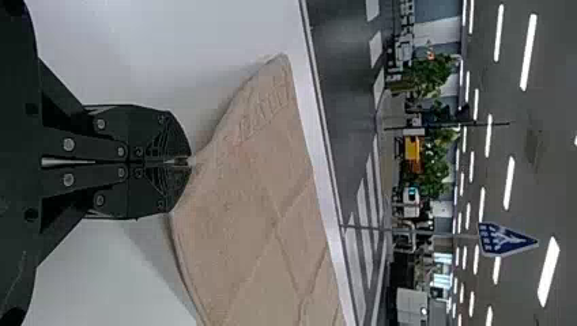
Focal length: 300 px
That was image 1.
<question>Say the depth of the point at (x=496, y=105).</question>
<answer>7.33 m</answer>
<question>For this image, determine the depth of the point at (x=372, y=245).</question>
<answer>6.00 m</answer>
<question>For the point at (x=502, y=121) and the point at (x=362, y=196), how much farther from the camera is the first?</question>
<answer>1.51 m</answer>
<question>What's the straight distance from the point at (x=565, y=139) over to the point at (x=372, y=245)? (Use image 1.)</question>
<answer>3.53 m</answer>
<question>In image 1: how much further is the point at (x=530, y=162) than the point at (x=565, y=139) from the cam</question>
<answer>1.19 m</answer>
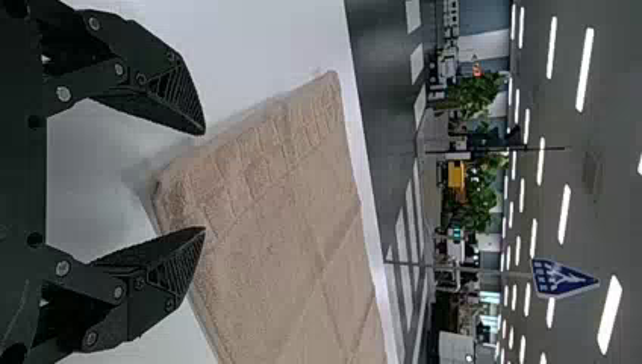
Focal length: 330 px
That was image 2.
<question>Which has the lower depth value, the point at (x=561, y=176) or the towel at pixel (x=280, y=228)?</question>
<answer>The towel at pixel (x=280, y=228)</answer>
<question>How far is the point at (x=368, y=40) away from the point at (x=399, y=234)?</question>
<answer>2.79 m</answer>
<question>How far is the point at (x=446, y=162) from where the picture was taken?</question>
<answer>9.95 m</answer>
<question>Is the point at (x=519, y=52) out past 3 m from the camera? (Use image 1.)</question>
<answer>Yes</answer>
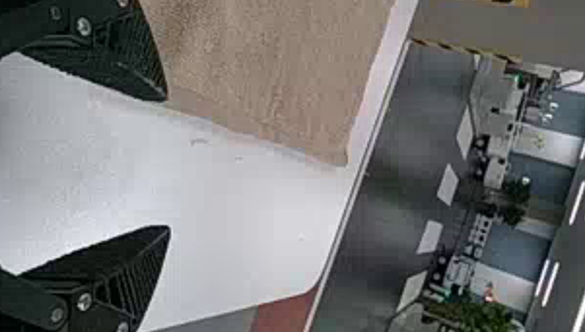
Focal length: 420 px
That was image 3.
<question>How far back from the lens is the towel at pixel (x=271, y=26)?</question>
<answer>0.34 m</answer>
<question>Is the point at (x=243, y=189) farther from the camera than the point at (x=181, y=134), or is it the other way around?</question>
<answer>The point at (x=243, y=189)</answer>
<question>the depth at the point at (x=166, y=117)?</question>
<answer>0.27 m</answer>
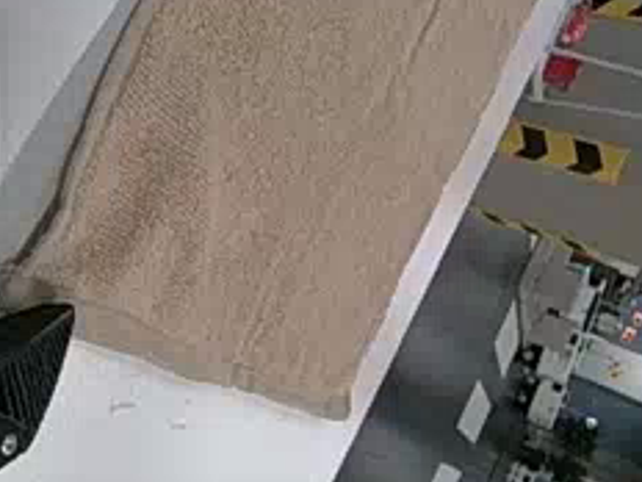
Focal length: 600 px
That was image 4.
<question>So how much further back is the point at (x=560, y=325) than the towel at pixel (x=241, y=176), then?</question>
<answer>7.93 m</answer>
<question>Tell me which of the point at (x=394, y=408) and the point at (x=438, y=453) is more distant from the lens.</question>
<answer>The point at (x=438, y=453)</answer>
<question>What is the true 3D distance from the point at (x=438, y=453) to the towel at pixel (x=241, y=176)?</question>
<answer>6.15 m</answer>
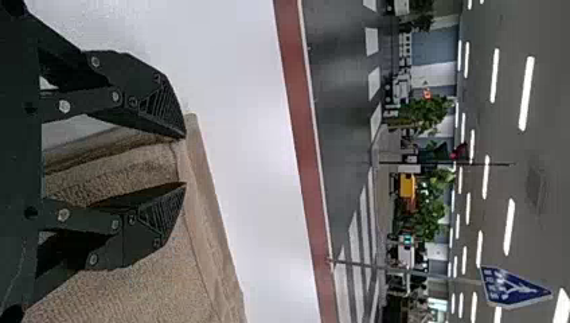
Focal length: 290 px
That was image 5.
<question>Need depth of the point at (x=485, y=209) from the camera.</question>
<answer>7.61 m</answer>
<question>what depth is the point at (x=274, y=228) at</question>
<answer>0.37 m</answer>
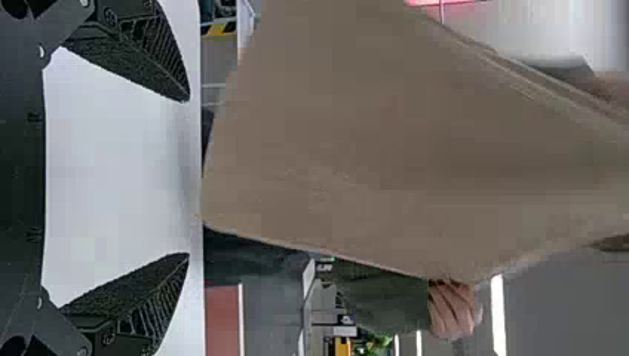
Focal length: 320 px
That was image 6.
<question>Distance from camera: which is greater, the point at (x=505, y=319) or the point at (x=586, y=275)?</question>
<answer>The point at (x=505, y=319)</answer>
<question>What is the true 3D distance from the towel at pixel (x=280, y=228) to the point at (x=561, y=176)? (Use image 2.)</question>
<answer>7.74 m</answer>
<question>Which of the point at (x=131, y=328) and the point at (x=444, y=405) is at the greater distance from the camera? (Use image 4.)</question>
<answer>The point at (x=444, y=405)</answer>
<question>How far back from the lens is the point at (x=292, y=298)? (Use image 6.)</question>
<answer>5.16 m</answer>
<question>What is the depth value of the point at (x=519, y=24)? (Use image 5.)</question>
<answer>5.42 m</answer>
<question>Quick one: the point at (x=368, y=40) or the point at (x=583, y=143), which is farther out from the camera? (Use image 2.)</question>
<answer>The point at (x=583, y=143)</answer>
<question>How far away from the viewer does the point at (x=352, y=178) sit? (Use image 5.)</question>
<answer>4.71 m</answer>
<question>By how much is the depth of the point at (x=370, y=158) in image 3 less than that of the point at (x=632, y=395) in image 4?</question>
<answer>10.50 m</answer>
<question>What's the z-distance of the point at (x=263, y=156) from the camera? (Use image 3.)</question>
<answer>0.37 m</answer>
